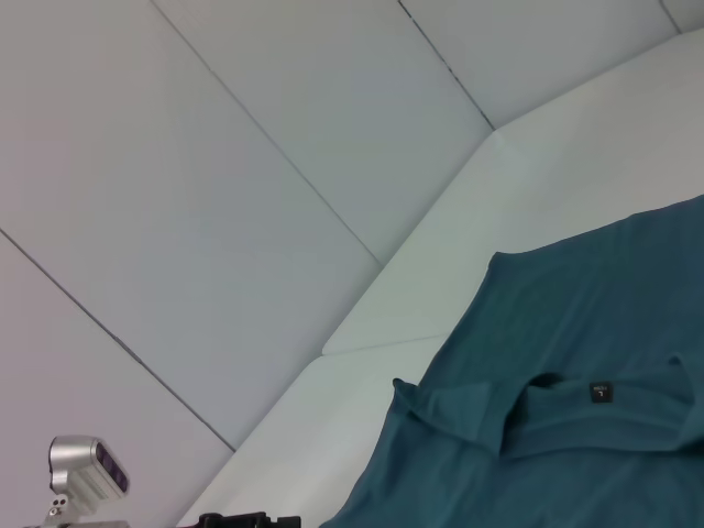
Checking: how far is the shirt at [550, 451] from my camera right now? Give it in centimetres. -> Roughly 46.4 cm.
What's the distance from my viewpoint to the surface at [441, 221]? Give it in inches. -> The depth is 42.5 in.
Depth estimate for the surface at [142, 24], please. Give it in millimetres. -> It's 977 mm away.
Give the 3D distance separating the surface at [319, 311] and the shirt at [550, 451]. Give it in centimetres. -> The distance is about 61.4 cm.
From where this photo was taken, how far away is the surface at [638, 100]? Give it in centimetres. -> Its depth is about 88.4 cm.
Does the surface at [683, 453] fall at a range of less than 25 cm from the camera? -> No.
